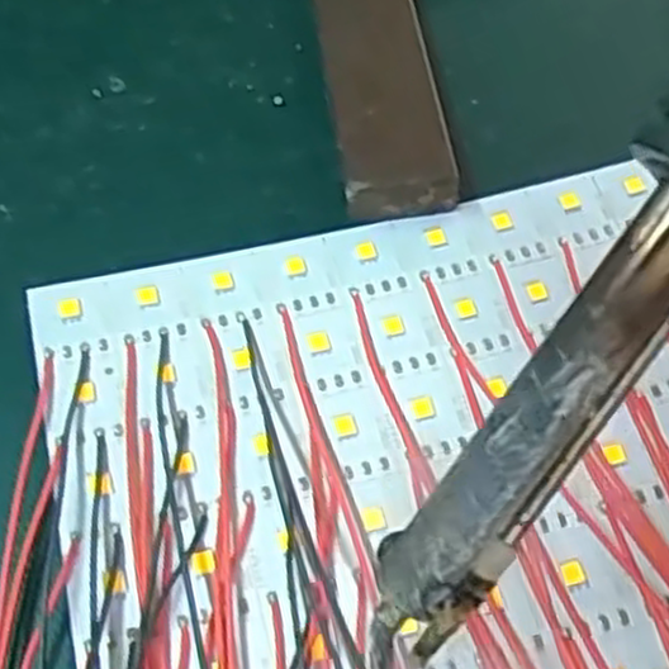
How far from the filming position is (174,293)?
24.6cm

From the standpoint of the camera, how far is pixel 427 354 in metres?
0.24

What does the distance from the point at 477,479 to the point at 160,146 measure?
6.37 inches

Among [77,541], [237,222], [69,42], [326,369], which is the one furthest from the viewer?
[69,42]

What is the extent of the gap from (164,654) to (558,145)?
17.1 centimetres

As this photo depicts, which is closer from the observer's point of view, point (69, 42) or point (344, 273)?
point (344, 273)

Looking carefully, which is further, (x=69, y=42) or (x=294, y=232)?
(x=69, y=42)

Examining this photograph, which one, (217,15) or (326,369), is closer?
(326,369)

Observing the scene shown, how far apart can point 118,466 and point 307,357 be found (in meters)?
0.05

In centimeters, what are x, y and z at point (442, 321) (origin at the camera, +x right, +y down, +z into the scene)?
(2.8, -0.3, 24.5)

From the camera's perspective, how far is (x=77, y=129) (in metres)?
0.28

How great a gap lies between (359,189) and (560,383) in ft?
0.36

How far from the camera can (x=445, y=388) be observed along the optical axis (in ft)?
0.77

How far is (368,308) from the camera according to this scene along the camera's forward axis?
0.809 ft

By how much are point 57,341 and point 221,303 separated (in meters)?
0.04

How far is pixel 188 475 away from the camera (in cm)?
22.1

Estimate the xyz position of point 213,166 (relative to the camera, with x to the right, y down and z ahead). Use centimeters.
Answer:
(-3.4, -4.8, 27.3)

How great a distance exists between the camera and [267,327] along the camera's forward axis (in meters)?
0.24

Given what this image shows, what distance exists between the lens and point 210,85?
28.9 centimetres

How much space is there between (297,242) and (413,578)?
0.390 ft

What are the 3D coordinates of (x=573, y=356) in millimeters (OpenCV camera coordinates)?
(38, 3, 152)

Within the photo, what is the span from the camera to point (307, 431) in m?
0.23

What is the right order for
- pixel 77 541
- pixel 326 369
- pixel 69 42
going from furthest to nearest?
pixel 69 42
pixel 326 369
pixel 77 541
